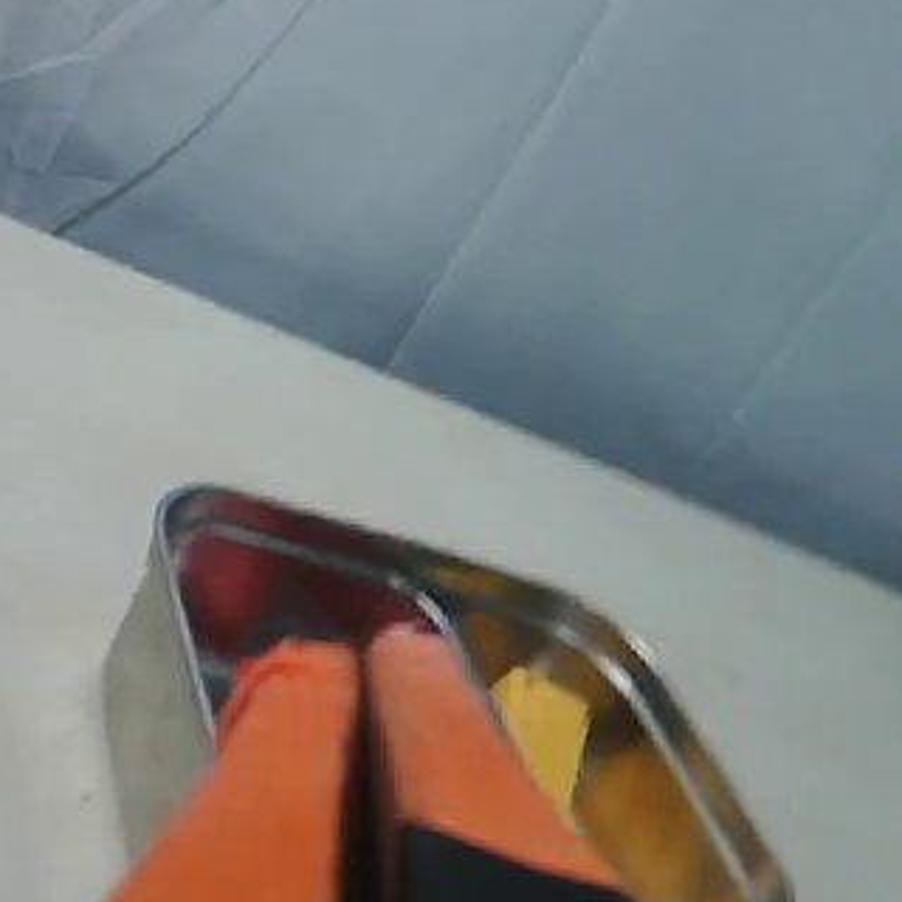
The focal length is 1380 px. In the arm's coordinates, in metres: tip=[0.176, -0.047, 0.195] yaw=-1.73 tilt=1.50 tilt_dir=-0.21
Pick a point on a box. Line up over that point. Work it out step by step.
Box: pixel (139, 629)
Spot straight below the gripper: below the image
Gap right in the image ≈ 0.044 m
Gap up in the image ≈ 0.255 m
Image right, in the arm's axes = (cos(yaw), sin(yaw)) = (cos(-1.73), sin(-1.73)) = (-0.159, -0.987)
Image up, in the arm's axes = (-sin(yaw), cos(yaw)) = (0.987, -0.159)
Move = gap right · image right + gap up · image up = 0.044 · (-0.159, -0.987) + 0.255 · (0.987, -0.159) = (0.245, -0.084) m
New position = tip + move = (0.176, -0.047) + (0.245, -0.084) = (0.421, -0.131) m
Distance to move = √(0.245² + (-0.084)²) = 0.259 m
Lined up already (within 0.02 m)? 0.259 ≥ 0.02, so no
